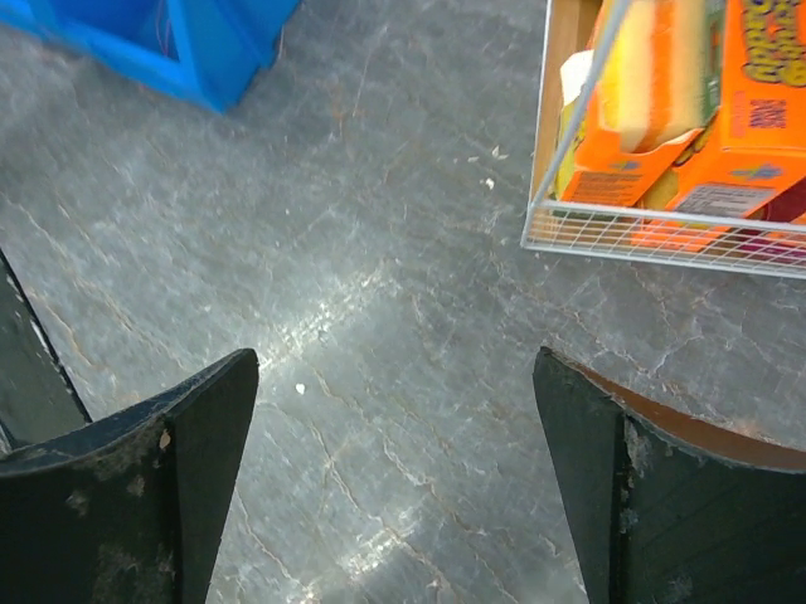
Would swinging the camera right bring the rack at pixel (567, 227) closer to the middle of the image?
Yes.
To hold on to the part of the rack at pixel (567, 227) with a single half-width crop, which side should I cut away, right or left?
Left.
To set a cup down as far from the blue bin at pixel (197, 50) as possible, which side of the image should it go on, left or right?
Right.
